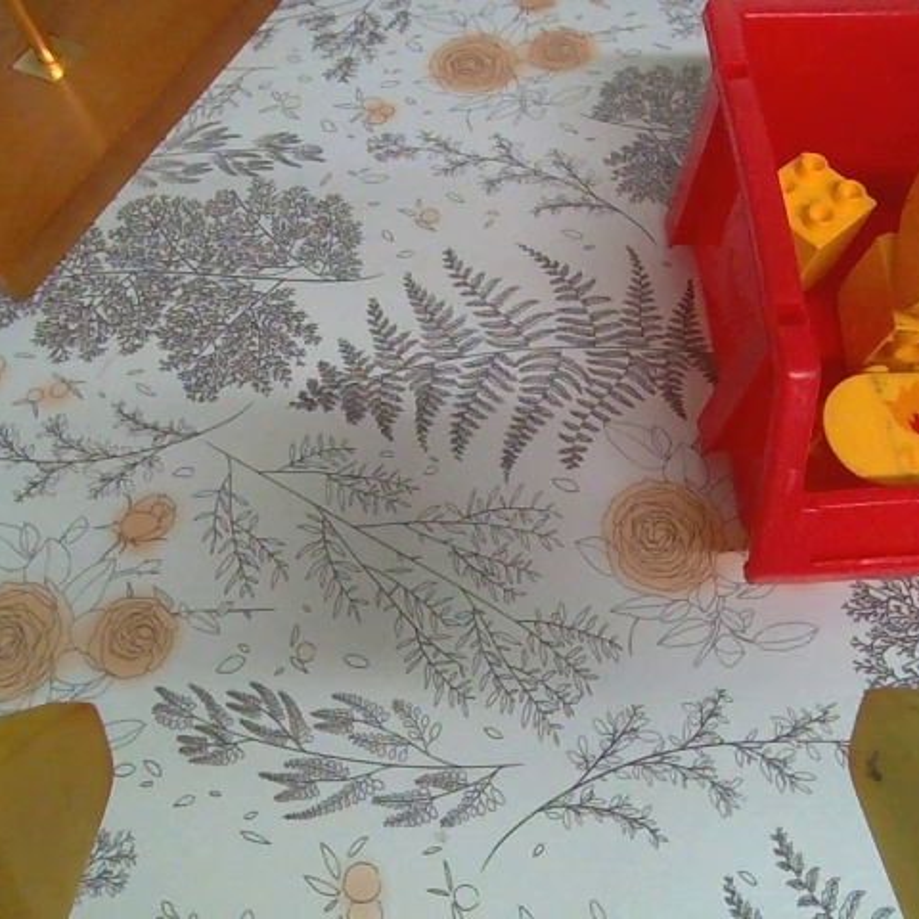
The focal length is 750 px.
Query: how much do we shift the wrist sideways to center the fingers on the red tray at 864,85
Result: 13.7 centimetres to the right, more or less.
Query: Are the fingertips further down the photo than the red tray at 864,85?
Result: Yes.
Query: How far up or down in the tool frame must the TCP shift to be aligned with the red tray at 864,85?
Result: Shift 7.7 centimetres up.
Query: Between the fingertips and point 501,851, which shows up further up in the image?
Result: The fingertips are further up in the image.
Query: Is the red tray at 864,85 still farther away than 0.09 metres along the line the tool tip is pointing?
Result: Yes.
